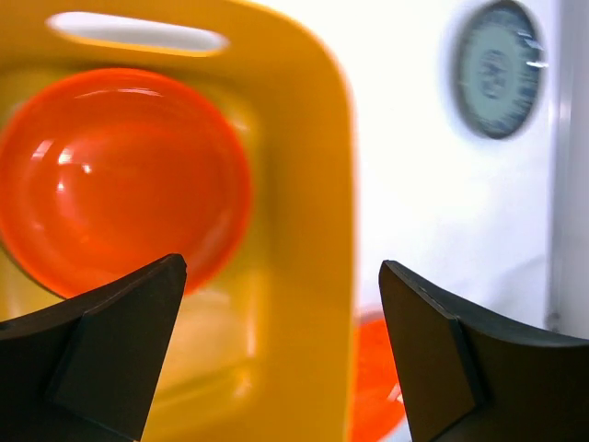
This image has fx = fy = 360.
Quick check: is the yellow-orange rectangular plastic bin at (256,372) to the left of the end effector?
yes
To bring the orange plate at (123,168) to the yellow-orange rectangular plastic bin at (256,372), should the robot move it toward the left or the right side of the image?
right
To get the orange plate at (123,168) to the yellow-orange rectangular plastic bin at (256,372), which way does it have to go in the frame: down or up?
down
